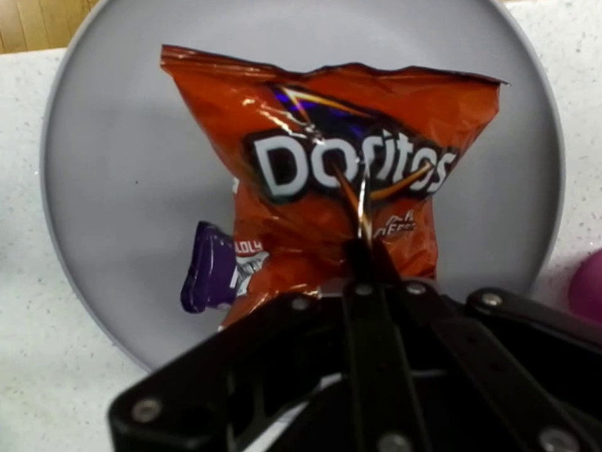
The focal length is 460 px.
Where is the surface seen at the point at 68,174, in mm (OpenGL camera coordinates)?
(-126, 28, -242)

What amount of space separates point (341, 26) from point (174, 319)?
187mm

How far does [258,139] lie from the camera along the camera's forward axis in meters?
0.135

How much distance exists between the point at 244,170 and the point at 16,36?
1.216 metres

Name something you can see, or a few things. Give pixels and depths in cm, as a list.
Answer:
- small purple wrapped snack (214, 270): 23.6 cm

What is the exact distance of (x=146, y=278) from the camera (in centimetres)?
26.5

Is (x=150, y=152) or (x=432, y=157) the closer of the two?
(x=432, y=157)

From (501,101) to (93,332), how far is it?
0.880 feet

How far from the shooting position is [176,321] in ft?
0.893

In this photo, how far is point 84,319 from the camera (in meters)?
0.283

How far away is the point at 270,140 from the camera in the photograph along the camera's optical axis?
0.443ft

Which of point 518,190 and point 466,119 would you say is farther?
point 518,190

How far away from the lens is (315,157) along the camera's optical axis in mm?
137

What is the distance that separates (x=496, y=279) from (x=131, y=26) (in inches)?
8.96

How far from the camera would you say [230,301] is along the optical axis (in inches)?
9.31

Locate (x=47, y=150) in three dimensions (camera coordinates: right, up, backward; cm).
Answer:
(-13.3, 4.0, -23.4)

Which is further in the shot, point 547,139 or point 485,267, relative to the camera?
point 485,267

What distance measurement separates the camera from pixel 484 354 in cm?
9.2
